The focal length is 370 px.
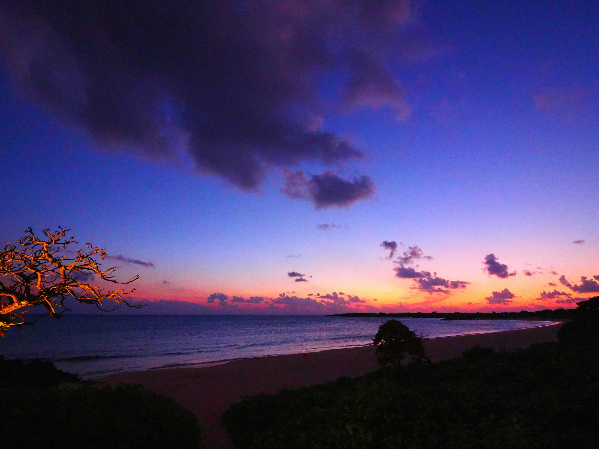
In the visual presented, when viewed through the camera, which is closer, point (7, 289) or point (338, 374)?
point (7, 289)

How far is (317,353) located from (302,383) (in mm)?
12780

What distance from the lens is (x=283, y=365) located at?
2297cm

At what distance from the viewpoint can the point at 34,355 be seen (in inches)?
1457

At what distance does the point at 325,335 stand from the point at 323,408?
2137 inches

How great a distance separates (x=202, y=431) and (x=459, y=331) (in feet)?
205

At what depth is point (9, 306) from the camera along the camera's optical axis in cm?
501

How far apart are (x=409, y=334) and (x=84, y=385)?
1324 centimetres

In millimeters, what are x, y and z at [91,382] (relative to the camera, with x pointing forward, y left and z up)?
(15884, 8860, -6800)

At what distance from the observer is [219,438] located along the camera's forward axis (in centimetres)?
965

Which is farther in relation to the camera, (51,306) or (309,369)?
(309,369)

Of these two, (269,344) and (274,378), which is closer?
(274,378)

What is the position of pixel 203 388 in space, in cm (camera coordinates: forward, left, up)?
(1680, 434, -749)

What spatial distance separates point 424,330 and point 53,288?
7335cm

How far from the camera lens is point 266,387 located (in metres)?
16.5

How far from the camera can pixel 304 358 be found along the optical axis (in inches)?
1021

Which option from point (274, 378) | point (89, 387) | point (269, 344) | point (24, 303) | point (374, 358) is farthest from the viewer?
point (269, 344)

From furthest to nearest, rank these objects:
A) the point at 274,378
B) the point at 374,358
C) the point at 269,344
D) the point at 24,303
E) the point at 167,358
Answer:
1. the point at 269,344
2. the point at 167,358
3. the point at 374,358
4. the point at 274,378
5. the point at 24,303

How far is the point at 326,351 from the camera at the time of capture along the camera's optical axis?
3002 centimetres

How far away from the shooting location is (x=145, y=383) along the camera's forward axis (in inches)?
716

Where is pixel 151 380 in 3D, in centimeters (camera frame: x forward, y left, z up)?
(1906, 758, -805)

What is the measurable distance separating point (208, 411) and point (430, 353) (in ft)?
58.0

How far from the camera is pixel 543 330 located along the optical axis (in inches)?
1602
